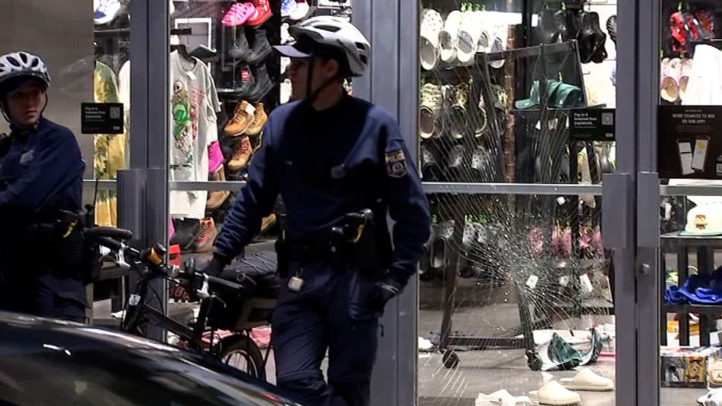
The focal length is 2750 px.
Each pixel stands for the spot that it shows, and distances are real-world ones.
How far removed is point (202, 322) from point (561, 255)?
64.7 inches

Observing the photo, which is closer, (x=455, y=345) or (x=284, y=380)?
(x=284, y=380)

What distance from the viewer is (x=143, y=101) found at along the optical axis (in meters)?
13.5

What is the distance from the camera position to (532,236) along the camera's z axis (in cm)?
1208

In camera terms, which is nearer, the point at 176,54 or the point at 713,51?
the point at 713,51

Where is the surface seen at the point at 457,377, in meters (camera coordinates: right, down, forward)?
(0.44, 0.79, 12.35)

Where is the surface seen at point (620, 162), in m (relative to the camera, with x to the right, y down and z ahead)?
(1.09, -0.17, 11.54)

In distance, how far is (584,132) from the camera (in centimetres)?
1177

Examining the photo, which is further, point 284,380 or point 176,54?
point 176,54

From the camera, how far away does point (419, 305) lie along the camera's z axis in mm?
12325

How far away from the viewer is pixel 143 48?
13.5 m

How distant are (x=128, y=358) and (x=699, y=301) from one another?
256 inches

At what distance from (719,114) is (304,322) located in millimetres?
2243

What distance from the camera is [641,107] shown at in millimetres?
11482

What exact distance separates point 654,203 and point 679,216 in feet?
0.63

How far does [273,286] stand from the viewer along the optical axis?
40.1ft

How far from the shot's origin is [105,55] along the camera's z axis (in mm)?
13955

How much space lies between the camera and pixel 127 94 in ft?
44.9

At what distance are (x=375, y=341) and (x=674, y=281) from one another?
5.86 feet

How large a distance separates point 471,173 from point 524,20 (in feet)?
2.38

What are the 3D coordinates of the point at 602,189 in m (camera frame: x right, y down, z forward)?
(1.01, -0.06, 11.51)
